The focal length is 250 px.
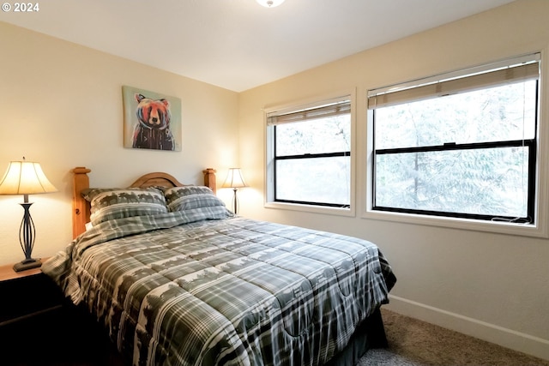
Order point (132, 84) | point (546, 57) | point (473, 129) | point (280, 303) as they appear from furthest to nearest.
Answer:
point (132, 84) > point (473, 129) > point (546, 57) > point (280, 303)

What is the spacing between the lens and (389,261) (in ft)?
7.72

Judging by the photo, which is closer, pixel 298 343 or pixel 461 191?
pixel 298 343

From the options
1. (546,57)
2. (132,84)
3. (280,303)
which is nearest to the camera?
(280,303)

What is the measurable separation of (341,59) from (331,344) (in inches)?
98.3

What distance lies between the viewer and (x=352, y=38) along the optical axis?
2209 mm

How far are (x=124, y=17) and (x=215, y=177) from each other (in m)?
1.92

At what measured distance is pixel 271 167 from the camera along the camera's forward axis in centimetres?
342

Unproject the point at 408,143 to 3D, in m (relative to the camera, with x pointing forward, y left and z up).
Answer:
(2.32, -1.23, 0.36)

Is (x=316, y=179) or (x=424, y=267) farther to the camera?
(x=316, y=179)

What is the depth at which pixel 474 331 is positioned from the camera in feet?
6.31

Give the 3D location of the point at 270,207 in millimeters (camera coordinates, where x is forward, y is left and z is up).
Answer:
(3346, 51, -327)

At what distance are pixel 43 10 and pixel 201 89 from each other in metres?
1.56

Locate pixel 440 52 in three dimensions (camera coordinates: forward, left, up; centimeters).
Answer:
(204, -133, 105)

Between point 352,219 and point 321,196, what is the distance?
51 centimetres

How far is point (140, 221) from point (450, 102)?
9.01 feet

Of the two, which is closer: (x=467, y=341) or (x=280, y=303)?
(x=280, y=303)

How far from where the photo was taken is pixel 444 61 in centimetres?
202

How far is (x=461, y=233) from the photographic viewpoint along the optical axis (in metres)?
1.99

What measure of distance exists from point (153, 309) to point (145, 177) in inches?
76.4

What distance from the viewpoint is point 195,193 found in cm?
262

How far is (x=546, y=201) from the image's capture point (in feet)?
5.48

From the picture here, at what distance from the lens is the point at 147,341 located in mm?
1018
